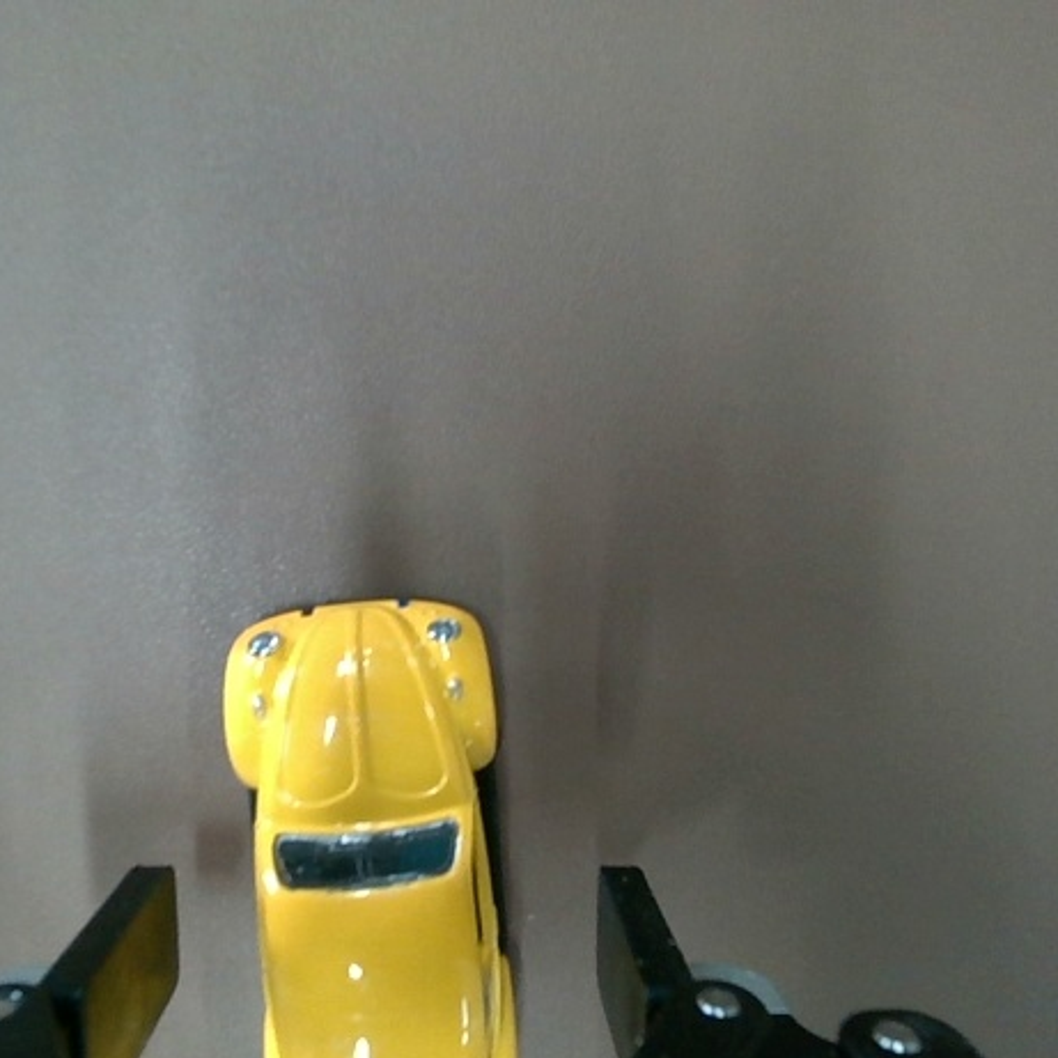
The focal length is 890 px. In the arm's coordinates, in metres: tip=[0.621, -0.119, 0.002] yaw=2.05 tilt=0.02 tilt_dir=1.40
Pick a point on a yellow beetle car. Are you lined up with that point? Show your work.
Yellow beetle car: pixel (370, 884)
Spot straight below the gripper: (387, 897)
Gap right in the picture ≈ -0.001 m
Gap up in the picture ≈ 0.014 m
Picture right, in the arm's axes = (cos(yaw), sin(yaw)) = (cos(2.05), sin(2.05)) = (-0.461, 0.887)
Picture up, in the arm's axes = (-sin(yaw), cos(yaw)) = (-0.887, -0.461)
Move = gap right × picture right + gap up × picture up = -0.001 × (-0.461, 0.887) + 0.014 × (-0.887, -0.461) = (-0.012, -0.007) m
Target = tip + move = (0.621, -0.119) + (-0.012, -0.007) = (0.609, -0.126) m
Length of the move = √((-0.012)² + (-0.007)²) = 0.014 m
Lined up (within 0.02 m)? 0.014 < 0.02, so yes
